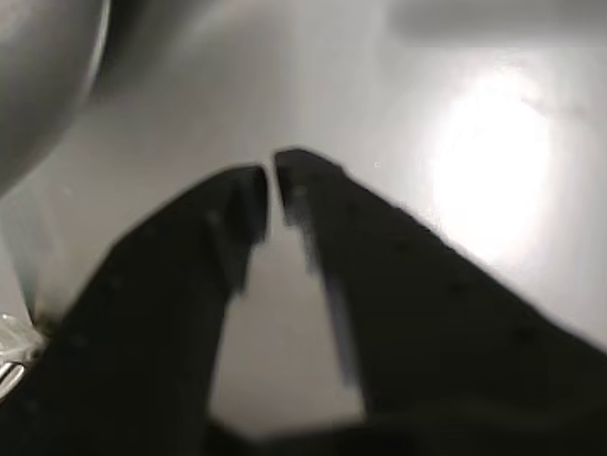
1. What's the depth of the surface at x=439, y=147 in this frame?
[a] 11.9 inches [b] 5.9 inches
[b] 5.9 inches
2. So how far is the surface at x=361, y=152 from the surface at x=439, y=147, in inches?
0.8 inches
3. Which one is more distant from the lens: the surface at x=592, y=41 or the surface at x=304, y=41?
[a] the surface at x=592, y=41 [b] the surface at x=304, y=41
[b] the surface at x=304, y=41
4. Measure the surface at x=592, y=41 to the surface at x=479, y=157, straight line.
[a] 1.0 inches [b] 1.5 inches
[b] 1.5 inches
5. depth of the surface at x=275, y=2
[a] 5.8 inches [b] 9.3 inches [c] 15.1 inches [d] 24.3 inches
[a] 5.8 inches
6. Guess how far the surface at x=248, y=115 is from the lens.
[a] 14.0 inches [b] 6.8 inches
[b] 6.8 inches
7. distance camera the surface at x=479, y=157
[a] 3.6 inches [b] 5.7 inches [c] 9.1 inches [d] 14.4 inches
[b] 5.7 inches
